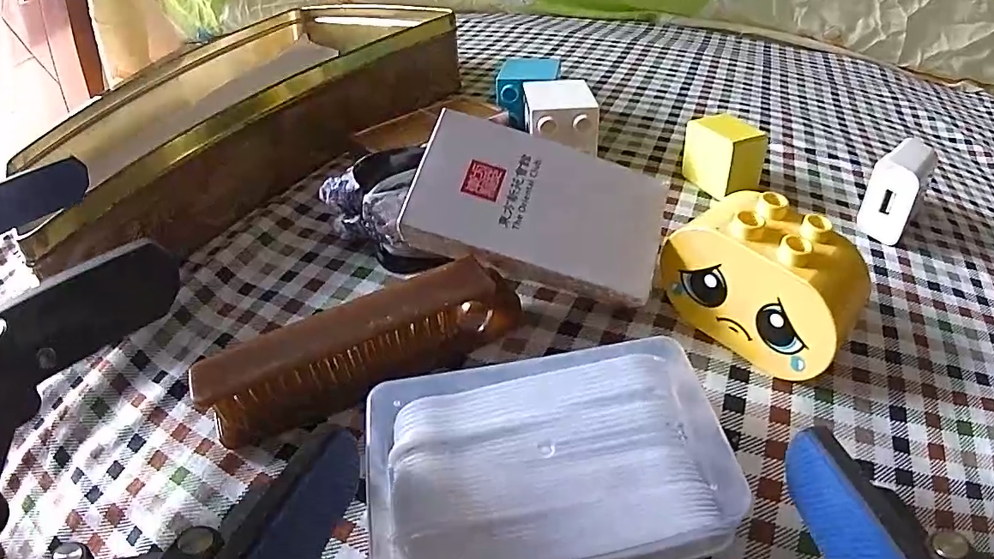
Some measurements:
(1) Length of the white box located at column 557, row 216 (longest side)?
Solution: 7.6 cm.
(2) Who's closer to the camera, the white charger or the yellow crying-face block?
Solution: The yellow crying-face block.
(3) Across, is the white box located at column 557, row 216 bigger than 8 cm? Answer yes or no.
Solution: No.
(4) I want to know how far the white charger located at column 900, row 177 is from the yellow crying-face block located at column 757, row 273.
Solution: 10.8 cm.
